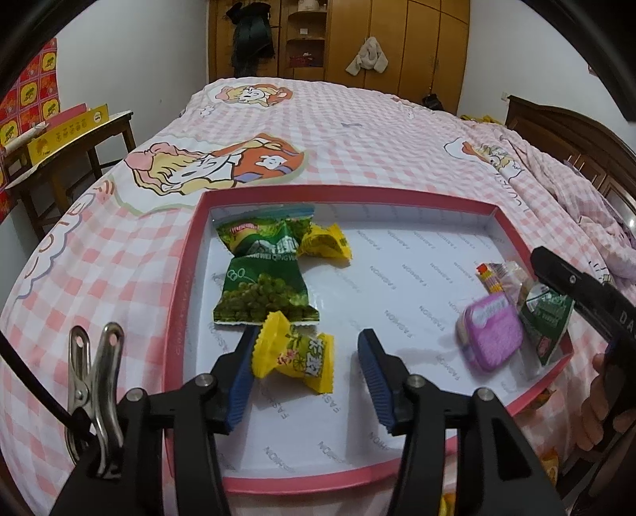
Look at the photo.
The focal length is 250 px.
(1) Please report the distance between the lens and the spot at pixel <376, 285>. (Unit: mm) Digits only.
Solution: 157
(2) please estimate depth for the spot at pixel <302, 450>
(Unit: mm) Digits only.
Solution: 96
(3) Which one is deeper in the image, the spot at pixel <462, 418> or the spot at pixel <171, 220>?
Solution: spot at pixel <171, 220>
